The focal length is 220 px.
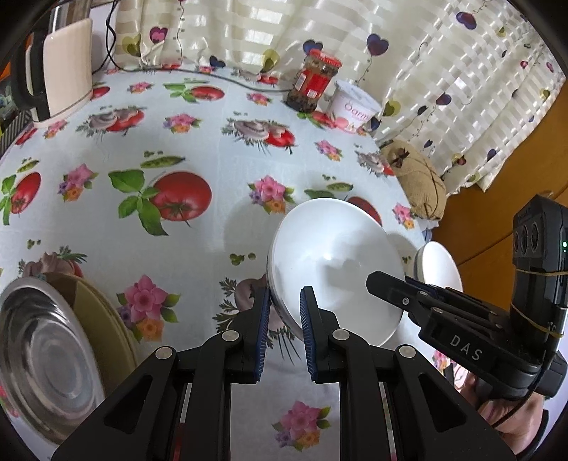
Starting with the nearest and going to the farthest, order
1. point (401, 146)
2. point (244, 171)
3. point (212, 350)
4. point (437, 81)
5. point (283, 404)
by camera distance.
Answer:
point (212, 350), point (283, 404), point (244, 171), point (437, 81), point (401, 146)

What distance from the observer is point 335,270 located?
0.590 ft

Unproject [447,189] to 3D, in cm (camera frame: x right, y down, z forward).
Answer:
(69.9, -20.6, 71.7)

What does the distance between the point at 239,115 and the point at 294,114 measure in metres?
0.121

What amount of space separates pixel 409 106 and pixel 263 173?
0.538m

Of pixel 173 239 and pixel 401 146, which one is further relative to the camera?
pixel 401 146

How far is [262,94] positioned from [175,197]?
1.053 ft

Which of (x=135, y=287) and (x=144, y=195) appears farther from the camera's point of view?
(x=144, y=195)

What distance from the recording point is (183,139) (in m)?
0.248

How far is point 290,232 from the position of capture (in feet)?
0.487

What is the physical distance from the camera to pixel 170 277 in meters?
0.172

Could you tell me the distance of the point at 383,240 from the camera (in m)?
0.170

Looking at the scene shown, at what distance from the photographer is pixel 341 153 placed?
366 mm

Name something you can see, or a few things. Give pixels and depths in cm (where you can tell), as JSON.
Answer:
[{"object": "white bowl", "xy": [333, 269], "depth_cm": 18.0}, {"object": "olive plate", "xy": [103, 329]}, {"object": "steel bowl", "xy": [38, 350]}, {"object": "flowered tablecloth", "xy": [199, 149], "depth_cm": 25.0}]

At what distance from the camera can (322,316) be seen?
0.091 m

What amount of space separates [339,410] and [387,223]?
273 mm

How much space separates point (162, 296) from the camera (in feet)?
0.529

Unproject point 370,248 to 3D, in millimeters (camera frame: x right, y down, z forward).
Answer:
(74, 9, 175)
